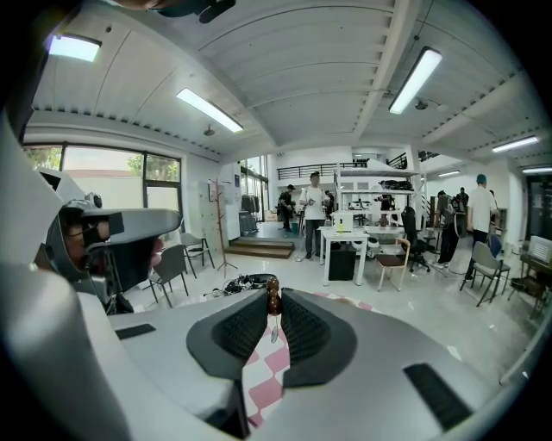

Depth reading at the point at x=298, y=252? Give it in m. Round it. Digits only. 3.0
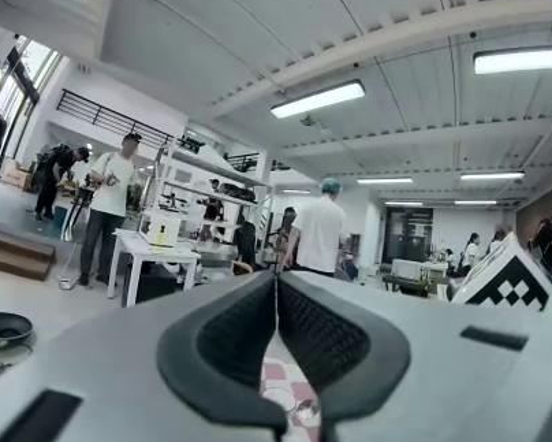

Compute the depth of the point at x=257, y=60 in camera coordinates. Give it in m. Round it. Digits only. 1.8
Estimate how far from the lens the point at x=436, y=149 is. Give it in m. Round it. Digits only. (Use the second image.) 3.0
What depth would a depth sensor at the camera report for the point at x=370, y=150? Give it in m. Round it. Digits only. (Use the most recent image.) 3.7
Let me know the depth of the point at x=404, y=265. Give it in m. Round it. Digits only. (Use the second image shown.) 2.9
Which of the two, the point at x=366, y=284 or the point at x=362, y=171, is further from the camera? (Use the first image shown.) point at x=362, y=171
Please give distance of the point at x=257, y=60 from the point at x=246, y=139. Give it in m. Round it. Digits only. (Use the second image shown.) 2.0
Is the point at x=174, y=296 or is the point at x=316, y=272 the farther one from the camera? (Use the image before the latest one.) point at x=316, y=272
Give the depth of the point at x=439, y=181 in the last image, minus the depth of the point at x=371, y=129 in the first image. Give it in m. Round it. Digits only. 2.0
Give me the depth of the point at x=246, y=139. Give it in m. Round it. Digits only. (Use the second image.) 3.8
